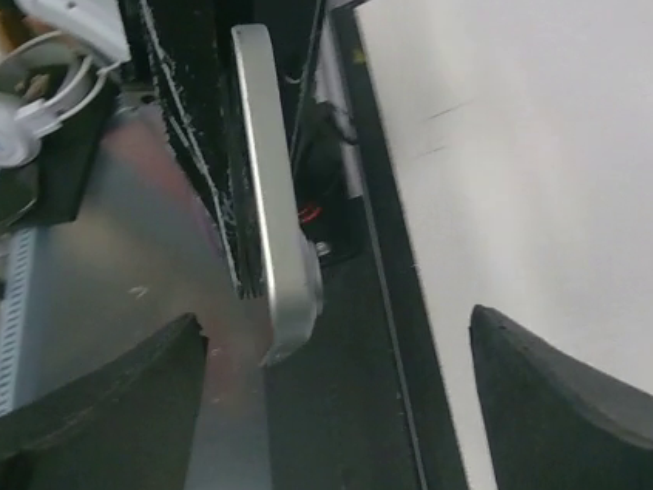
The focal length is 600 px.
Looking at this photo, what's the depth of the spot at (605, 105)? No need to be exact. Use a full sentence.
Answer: The camera's distance to the spot at (605, 105) comes out to 0.53 m.
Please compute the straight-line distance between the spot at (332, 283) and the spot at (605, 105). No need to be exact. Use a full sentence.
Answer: The spot at (332, 283) and the spot at (605, 105) sit about 0.29 m from each other.
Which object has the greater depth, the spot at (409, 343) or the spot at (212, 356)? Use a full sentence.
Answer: Comparing the spot at (409, 343) with the spot at (212, 356), the object at greater depth is the spot at (212, 356).
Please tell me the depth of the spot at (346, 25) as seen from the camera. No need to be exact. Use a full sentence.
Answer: The camera's distance to the spot at (346, 25) comes out to 0.73 m.
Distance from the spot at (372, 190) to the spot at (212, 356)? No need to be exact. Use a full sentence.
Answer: The segment joining the spot at (212, 356) and the spot at (372, 190) has a length of 0.23 m.
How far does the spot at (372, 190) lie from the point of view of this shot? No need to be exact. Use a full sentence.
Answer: The spot at (372, 190) lies at roughly 0.60 m from the camera.
